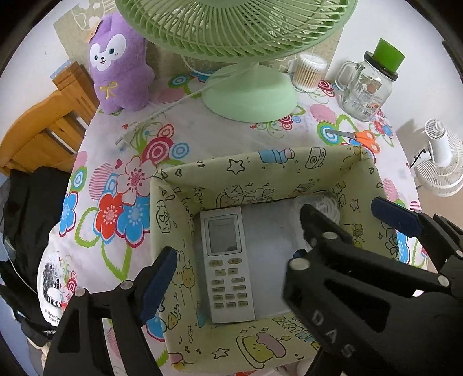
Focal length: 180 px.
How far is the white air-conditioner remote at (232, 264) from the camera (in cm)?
18.0
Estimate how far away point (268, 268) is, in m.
0.186
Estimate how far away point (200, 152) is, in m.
0.242
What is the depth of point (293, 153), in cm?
12.7
